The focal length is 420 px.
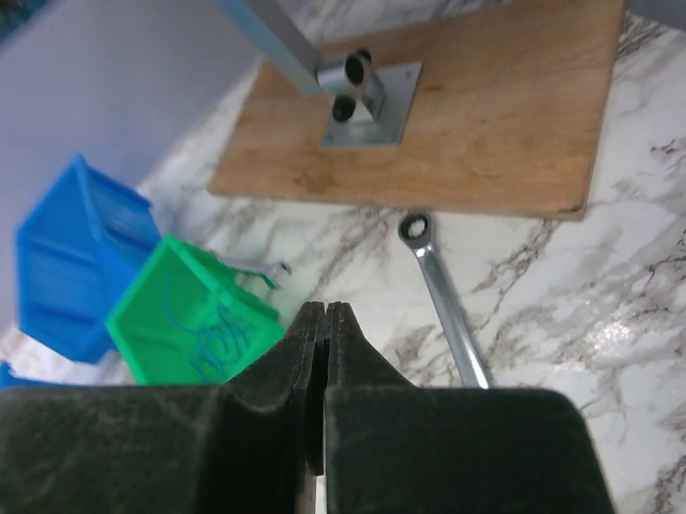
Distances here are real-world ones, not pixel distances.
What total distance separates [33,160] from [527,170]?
2.142 ft

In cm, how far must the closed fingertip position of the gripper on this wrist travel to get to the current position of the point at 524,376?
20.3

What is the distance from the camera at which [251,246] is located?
48.6 cm

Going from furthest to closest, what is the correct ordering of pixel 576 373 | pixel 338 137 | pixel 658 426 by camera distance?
pixel 338 137 → pixel 576 373 → pixel 658 426

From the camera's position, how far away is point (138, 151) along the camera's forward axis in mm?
656

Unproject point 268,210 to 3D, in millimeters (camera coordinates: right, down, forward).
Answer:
(-91, -57, 494)

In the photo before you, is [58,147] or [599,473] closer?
[599,473]

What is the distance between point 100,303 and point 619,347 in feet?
2.024

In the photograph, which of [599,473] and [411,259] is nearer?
[599,473]

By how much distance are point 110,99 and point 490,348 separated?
59.8 centimetres

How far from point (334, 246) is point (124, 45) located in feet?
1.369

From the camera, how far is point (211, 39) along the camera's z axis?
1.960ft

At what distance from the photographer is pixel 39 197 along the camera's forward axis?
2.076 feet

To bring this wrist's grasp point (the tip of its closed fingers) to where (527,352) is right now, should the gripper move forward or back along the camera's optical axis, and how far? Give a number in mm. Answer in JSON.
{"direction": "forward", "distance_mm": 147}

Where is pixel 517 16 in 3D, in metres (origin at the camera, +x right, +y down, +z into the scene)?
(0.162, -0.229, 0.392)

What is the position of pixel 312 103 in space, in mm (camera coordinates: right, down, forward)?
(-40, -188, 505)

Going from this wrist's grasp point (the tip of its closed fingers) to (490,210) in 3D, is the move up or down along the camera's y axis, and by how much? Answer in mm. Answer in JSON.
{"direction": "up", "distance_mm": 59}

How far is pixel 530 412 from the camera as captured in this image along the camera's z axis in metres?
0.032

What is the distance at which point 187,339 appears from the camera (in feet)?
1.570

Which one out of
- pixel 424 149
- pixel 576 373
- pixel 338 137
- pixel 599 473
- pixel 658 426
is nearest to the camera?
pixel 599 473

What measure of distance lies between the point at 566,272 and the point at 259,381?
28.4 cm

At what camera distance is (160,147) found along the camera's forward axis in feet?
2.184

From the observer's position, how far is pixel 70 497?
29 millimetres

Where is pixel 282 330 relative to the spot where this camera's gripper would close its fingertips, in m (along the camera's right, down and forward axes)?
(-0.049, 0.042, 0.218)

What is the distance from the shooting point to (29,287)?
0.520 meters

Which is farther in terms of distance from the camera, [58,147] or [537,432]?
[58,147]

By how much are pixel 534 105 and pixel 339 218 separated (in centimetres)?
20.4
